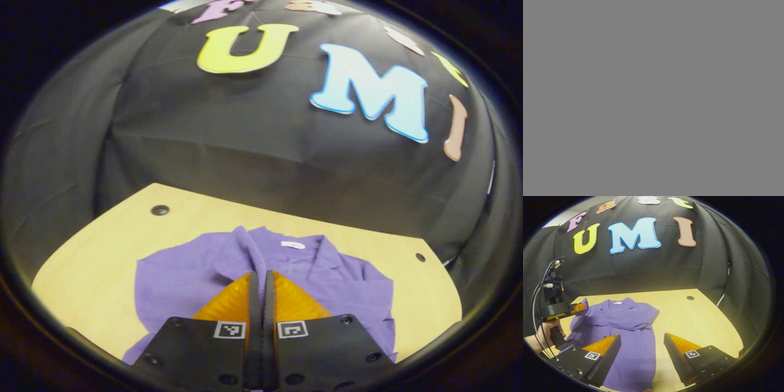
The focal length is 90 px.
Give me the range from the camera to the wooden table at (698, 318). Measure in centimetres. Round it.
38
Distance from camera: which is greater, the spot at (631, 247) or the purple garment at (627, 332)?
spot at (631, 247)
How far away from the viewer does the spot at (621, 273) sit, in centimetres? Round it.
58
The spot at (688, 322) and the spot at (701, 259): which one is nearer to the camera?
spot at (688, 322)
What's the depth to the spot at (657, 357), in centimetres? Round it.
21
